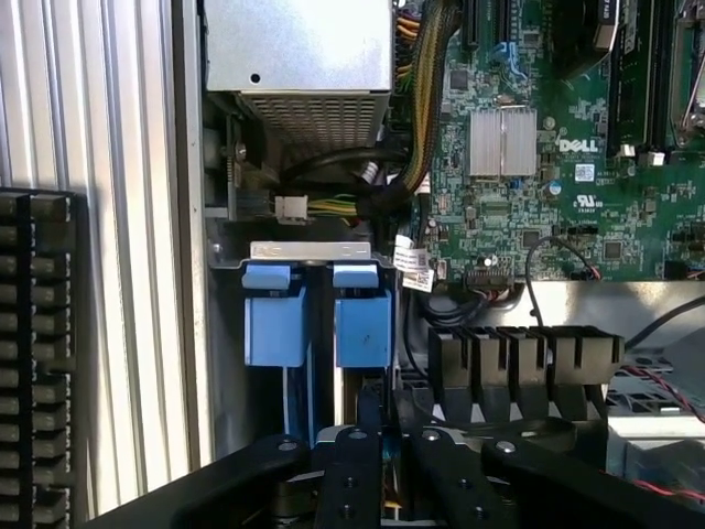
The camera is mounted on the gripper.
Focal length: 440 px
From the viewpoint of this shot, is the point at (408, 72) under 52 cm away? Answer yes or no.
Yes.

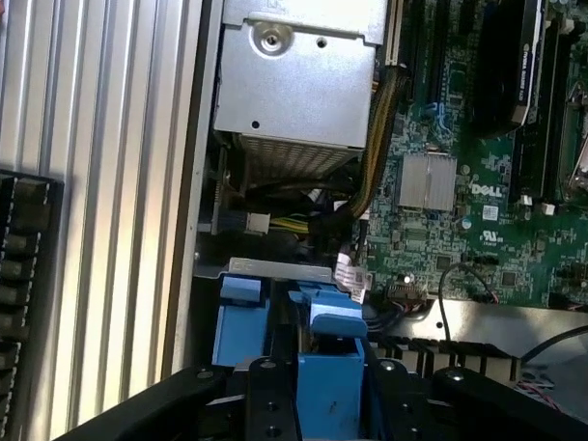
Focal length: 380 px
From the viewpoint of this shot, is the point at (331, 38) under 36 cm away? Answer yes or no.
Yes.

